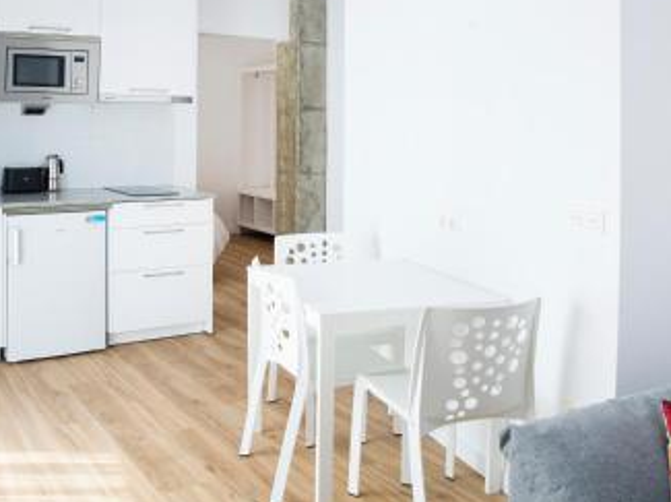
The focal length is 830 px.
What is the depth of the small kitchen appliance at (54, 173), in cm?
534.4
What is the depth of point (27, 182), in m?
5.238
